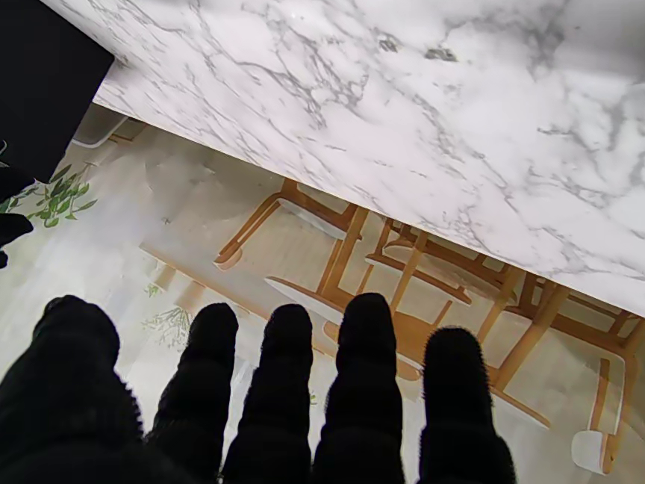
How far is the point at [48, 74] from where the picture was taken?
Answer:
~0.356 m
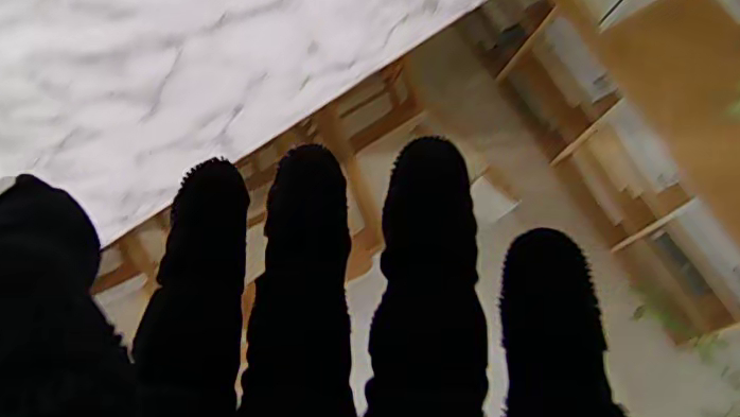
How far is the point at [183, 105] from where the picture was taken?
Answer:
~0.342 m
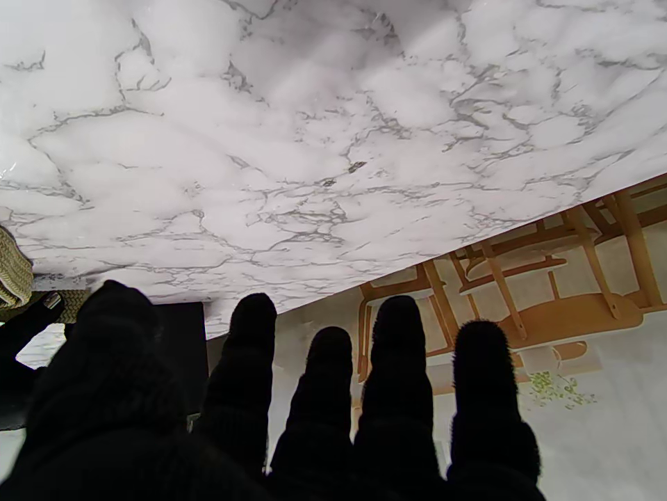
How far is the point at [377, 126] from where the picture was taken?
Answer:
~0.229 m
